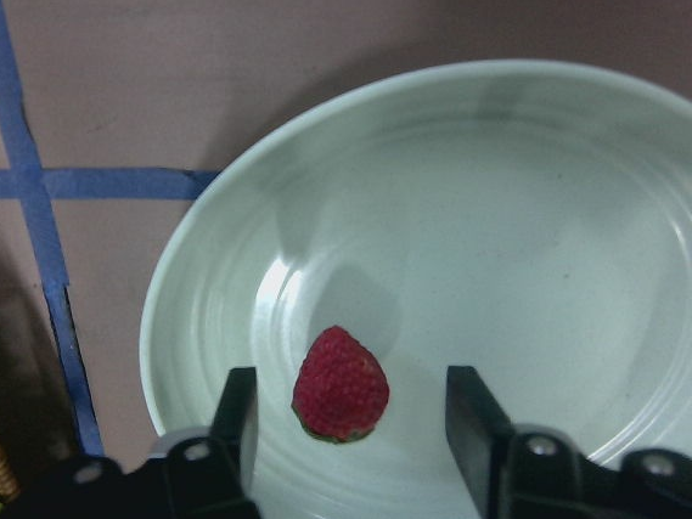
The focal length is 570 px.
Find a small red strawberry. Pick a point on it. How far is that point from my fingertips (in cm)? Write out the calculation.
Where the fingertips would meet: at (353, 396), depth ≈ 15.9 cm
Small red strawberry: at (342, 390), depth ≈ 17.1 cm
Ahead = object depth − fingertip depth = 17.1 − 15.9 = 1.2 cm
Right of the fingertips ≈ -0.3 cm
Down from the fingertips ≈ 0.1 cm
Distance = √(ahead² + right² + down²) = √(1.2² + (-0.3)² + 0.1²) = 1.2 cm
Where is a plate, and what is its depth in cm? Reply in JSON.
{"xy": [482, 214], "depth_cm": 16.7}
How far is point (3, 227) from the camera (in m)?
0.18
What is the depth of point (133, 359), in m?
0.21
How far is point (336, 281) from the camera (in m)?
0.18
